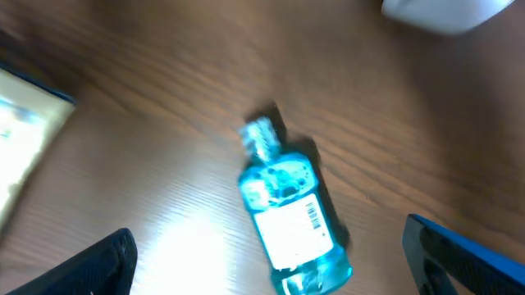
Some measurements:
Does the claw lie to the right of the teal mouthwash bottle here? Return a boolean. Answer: False
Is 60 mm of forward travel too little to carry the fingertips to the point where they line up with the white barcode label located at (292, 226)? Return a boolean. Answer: True
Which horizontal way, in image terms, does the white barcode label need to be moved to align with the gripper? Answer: Left.
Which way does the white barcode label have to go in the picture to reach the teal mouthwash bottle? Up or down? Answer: Up.
